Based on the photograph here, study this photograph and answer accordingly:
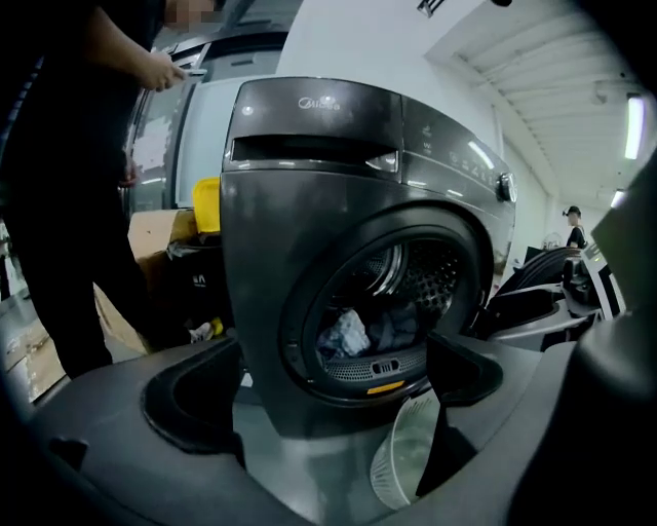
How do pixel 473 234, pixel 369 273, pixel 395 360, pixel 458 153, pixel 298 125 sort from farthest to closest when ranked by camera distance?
pixel 369 273, pixel 395 360, pixel 473 234, pixel 458 153, pixel 298 125

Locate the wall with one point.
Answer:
(339,51)

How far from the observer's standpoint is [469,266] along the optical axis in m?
0.252

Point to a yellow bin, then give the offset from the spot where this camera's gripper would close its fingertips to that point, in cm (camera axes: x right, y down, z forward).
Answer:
[207,203], offset (-78.0, -41.9, 67.7)

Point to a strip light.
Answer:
(631, 128)

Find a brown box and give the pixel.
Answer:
(154, 236)

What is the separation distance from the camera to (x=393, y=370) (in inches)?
12.87

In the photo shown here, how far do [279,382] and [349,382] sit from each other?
156 millimetres

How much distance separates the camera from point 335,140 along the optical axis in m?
0.146

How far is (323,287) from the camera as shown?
203mm

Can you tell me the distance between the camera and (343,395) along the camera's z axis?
0.292 meters

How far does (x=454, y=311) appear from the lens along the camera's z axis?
343mm

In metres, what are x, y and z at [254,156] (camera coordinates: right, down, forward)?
(-0.085, -0.116, 0.141)

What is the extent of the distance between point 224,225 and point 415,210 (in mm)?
235

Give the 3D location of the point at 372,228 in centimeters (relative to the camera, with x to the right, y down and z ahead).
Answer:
(4.9, -4.1, 18.4)

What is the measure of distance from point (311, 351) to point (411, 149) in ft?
1.060

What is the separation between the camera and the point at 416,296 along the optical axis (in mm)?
610

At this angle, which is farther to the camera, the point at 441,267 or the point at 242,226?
the point at 441,267

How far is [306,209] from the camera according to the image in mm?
158

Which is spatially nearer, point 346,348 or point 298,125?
point 298,125

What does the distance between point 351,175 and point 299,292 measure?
15.3cm
